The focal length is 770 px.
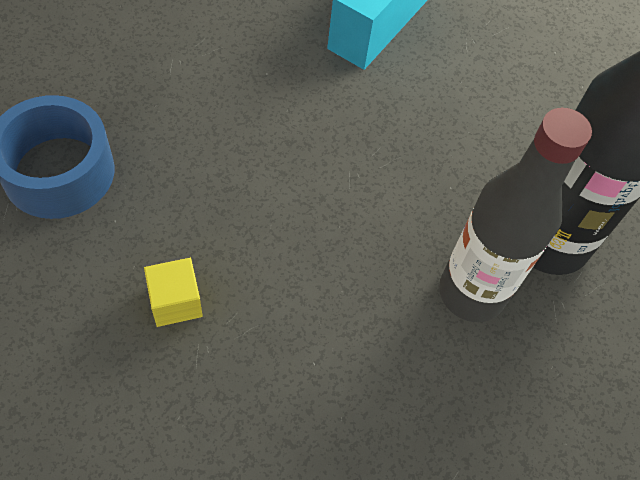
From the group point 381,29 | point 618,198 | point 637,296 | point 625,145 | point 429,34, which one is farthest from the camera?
point 429,34

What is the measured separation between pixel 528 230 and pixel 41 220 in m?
0.41

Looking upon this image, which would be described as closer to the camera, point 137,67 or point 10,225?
point 10,225

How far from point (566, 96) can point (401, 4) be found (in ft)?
0.63

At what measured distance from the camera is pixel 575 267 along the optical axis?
672mm

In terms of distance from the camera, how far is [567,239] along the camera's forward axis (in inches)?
24.71

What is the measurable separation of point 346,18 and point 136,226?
282 mm

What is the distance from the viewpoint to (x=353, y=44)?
761 millimetres

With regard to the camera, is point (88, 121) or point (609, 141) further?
point (88, 121)

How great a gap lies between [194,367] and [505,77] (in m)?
0.43

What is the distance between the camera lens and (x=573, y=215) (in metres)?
0.60

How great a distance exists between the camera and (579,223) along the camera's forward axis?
1.984 ft

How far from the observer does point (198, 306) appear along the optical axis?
0.61 m

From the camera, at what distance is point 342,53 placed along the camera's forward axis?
78.1cm

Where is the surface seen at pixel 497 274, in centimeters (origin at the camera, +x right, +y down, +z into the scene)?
(13.3, 2.6, 57.4)

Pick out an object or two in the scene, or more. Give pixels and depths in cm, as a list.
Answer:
- cube (173, 292): 60.4 cm

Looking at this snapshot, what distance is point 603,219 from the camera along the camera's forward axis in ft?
1.95

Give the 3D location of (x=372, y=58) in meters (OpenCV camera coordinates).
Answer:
(0.053, -0.185, 0.782)
